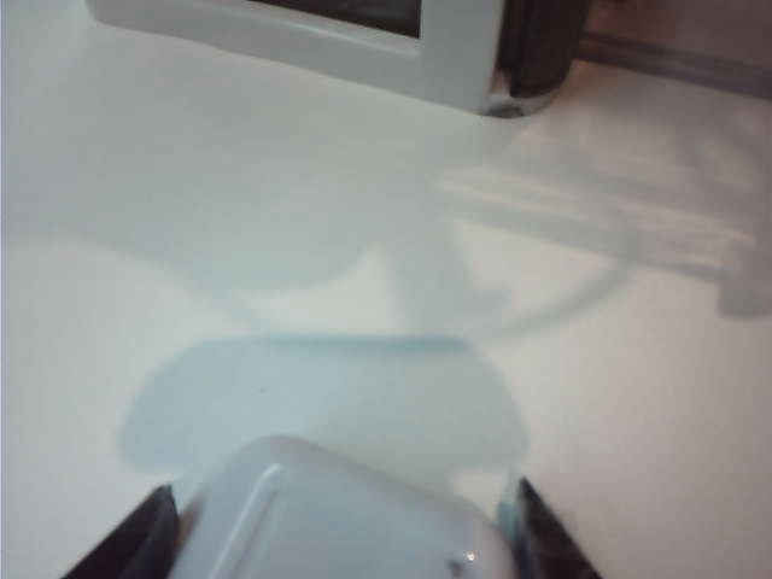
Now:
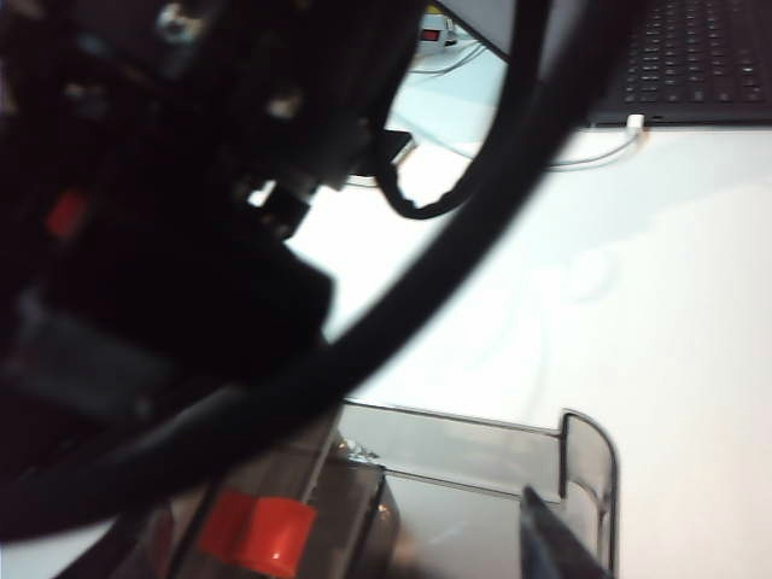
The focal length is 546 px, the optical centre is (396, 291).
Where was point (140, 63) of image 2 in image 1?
moved
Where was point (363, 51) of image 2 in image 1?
moved
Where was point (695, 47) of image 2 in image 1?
out of view
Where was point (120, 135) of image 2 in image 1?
moved
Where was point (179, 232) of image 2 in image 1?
out of view
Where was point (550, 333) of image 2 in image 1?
out of view
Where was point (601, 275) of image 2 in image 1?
out of view
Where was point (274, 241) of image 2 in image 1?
moved
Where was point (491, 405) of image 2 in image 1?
out of view
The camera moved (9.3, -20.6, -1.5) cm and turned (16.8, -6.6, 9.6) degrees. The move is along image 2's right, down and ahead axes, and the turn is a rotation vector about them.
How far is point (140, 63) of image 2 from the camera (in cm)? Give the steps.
Match in image 1: it moved, so can't triangulate
Depth by eye ~ 8.0 cm
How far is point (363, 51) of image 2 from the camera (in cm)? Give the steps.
Match in image 1: it moved, so can't triangulate
Depth by eye ~ 10.1 cm
